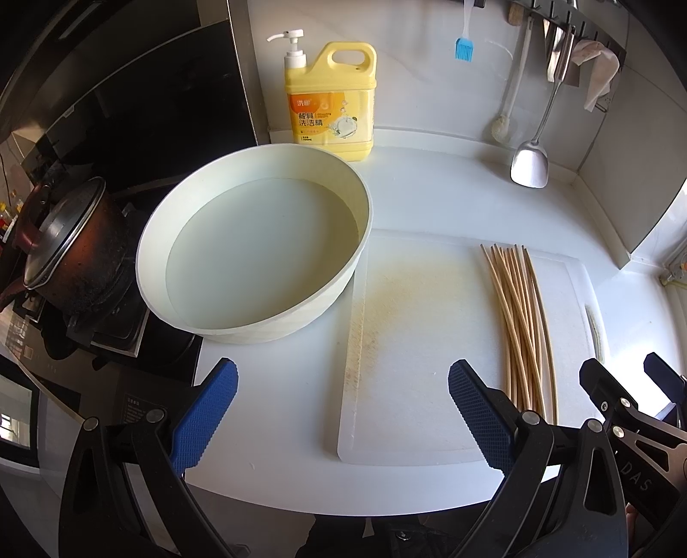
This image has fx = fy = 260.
the spot at pixel (x=166, y=118) camera range: 319 millimetres.
the spot at pixel (x=215, y=318) distance from viewpoint: 259 millimetres.
more distant: the spot at pixel (x=324, y=92) or the spot at pixel (x=485, y=492): The spot at pixel (x=324, y=92).
the spot at pixel (x=556, y=212) or the spot at pixel (x=202, y=419) nearer camera: The spot at pixel (x=202, y=419).
3D dist the spot at pixel (x=166, y=118) to the spot at pixel (x=485, y=492): 700 millimetres.
the spot at pixel (x=355, y=91) observed depth: 307 millimetres.
3D distance between the spot at pixel (x=324, y=92) and the spot at pixel (x=215, y=318): 340 millimetres.
